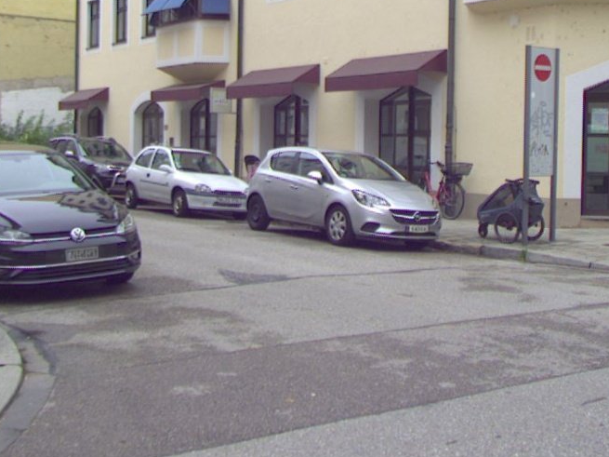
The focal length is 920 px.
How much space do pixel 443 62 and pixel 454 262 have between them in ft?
22.8

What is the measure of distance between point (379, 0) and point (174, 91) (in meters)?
8.23

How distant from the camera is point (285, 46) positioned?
23.0m

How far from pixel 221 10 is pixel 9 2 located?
2159 cm

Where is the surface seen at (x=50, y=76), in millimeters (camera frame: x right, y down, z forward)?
(-12221, -7036, 43737)

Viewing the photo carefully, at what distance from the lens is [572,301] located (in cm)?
939

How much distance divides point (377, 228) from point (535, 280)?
3.30m

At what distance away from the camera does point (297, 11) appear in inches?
885

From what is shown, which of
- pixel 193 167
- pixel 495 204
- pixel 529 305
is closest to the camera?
pixel 529 305

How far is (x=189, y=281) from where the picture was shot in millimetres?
9865

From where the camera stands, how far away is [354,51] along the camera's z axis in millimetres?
20722

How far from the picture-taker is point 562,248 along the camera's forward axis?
44.6 ft

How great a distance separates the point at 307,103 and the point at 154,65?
7825 millimetres

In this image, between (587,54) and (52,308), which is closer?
(52,308)

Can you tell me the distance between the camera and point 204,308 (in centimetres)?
836

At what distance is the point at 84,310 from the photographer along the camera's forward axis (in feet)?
27.2

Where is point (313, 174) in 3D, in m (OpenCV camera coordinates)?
(0.14, -0.82, 14.49)

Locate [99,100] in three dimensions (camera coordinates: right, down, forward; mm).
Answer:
(-7312, -4396, 32353)

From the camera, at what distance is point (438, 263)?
12.0 metres

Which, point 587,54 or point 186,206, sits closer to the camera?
point 587,54

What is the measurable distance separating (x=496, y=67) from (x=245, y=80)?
785cm

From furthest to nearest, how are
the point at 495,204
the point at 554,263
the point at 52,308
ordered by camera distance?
the point at 495,204 > the point at 554,263 > the point at 52,308

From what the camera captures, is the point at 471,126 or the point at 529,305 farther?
the point at 471,126
